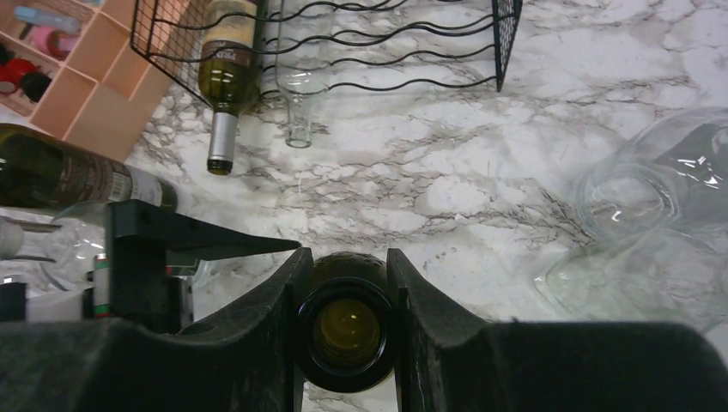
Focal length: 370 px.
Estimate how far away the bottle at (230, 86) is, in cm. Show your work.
Actual size ~ 7.0 cm
Edge pixels: (198, 84), (260, 88)
Size in pixels = sqrt((260 - 198)**2 + (88 - 84)**2) = 62 px
Distance from the camera = focal length * actual size / size in pixels = 370 * 7.0 / 62 = 41.8 cm
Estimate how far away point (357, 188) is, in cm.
44.7
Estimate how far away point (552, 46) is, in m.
0.436
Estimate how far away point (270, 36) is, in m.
0.494
